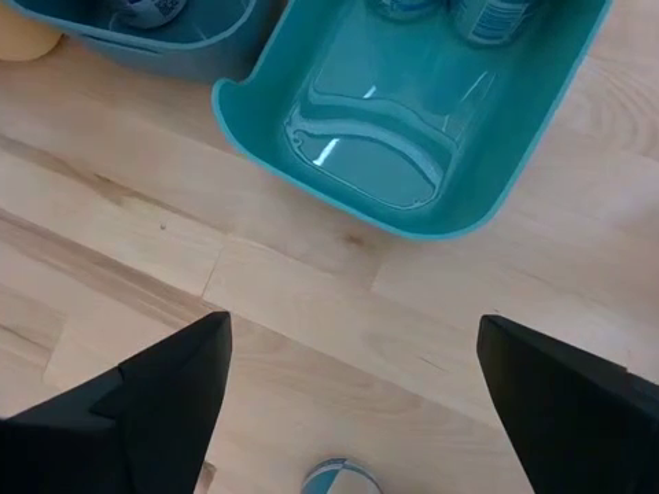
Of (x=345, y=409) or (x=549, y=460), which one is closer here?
(x=549, y=460)

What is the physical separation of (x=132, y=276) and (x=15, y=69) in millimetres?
169

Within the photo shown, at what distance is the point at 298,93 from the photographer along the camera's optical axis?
0.930 ft

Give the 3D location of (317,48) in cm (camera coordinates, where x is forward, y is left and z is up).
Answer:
(28.2, 0.8, 12.5)

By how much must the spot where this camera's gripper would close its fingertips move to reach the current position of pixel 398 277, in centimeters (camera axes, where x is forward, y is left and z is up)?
(17.0, -3.6, 0.0)

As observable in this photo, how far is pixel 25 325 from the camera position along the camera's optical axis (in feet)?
0.953

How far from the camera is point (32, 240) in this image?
0.963 ft

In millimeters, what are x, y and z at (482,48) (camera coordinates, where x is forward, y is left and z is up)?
(279, -95, 123)

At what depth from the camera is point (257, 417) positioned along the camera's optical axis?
0.279 metres

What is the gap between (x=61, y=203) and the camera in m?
0.294

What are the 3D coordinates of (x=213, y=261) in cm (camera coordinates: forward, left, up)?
(28.6, 7.5, -0.9)

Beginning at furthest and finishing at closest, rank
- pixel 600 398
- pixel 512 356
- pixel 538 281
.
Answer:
pixel 538 281 → pixel 512 356 → pixel 600 398

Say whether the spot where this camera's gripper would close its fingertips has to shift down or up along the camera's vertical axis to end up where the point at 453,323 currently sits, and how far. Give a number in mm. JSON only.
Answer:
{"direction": "down", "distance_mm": 28}

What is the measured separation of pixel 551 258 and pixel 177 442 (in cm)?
25.8

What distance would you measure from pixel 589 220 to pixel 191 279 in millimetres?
251

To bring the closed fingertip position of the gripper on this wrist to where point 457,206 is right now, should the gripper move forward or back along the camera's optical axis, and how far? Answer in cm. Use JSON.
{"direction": "forward", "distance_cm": 14.0}

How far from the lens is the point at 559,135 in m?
0.278

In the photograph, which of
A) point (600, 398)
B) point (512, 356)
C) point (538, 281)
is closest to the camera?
point (600, 398)

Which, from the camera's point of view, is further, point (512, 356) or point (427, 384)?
point (427, 384)

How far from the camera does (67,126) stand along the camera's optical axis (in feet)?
0.973

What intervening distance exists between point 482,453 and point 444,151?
0.185 meters

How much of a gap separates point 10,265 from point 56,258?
0.034 meters

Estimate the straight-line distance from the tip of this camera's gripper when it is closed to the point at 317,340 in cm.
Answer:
17.5

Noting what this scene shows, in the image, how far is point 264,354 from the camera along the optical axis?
281mm

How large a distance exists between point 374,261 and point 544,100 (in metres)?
0.127

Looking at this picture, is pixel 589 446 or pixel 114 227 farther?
pixel 114 227

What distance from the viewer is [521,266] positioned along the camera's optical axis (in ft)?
0.904
